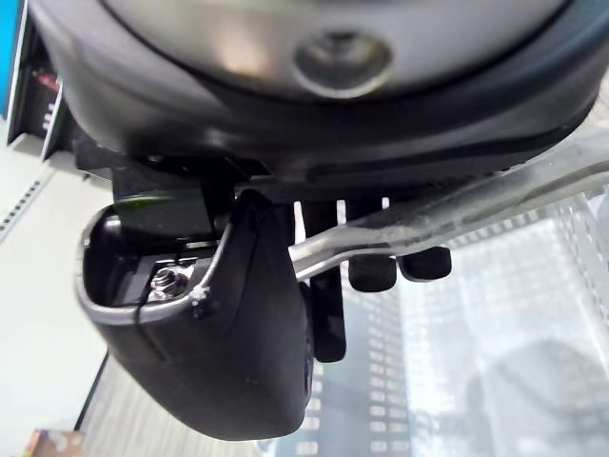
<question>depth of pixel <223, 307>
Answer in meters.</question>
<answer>~0.050 metres</answer>
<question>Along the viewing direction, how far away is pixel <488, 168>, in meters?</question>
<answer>~0.062 metres</answer>
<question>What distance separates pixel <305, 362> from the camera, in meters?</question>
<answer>~0.087 metres</answer>
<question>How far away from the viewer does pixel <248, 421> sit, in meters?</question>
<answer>~0.067 metres</answer>
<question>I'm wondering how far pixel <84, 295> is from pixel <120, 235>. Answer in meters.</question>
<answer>~0.015 metres</answer>
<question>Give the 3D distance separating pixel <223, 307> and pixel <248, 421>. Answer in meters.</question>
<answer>~0.035 metres</answer>
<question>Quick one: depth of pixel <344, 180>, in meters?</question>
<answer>~0.064 metres</answer>
